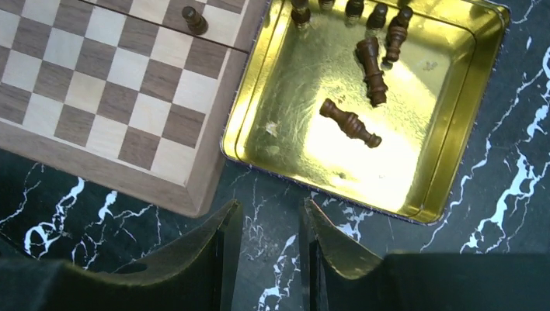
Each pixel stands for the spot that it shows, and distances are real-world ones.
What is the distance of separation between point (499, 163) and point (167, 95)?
287mm

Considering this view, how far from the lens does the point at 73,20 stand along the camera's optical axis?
0.30 metres

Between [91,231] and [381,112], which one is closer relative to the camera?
[381,112]

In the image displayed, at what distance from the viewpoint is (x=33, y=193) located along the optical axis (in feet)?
1.06

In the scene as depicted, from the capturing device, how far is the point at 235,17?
282 mm

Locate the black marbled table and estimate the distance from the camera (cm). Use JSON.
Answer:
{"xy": [538, 173], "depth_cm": 27.6}

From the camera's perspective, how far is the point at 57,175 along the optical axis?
32.0 cm

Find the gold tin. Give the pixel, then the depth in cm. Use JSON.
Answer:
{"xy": [437, 133], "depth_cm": 28.1}

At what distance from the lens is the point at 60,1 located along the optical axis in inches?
11.74

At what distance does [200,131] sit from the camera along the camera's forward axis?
28.1 centimetres

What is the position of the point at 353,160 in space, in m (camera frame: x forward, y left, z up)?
(0.288, -0.068, -0.004)

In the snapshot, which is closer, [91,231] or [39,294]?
[39,294]

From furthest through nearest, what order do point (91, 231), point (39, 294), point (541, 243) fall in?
point (91, 231) > point (541, 243) > point (39, 294)

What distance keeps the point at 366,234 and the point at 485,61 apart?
0.17 metres

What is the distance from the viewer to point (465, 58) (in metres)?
0.28

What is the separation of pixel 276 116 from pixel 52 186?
22.2 centimetres

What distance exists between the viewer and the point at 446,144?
27.2cm

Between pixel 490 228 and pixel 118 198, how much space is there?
1.089ft

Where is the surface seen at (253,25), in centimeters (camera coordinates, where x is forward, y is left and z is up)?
(28.0, 1.7, 10.7)
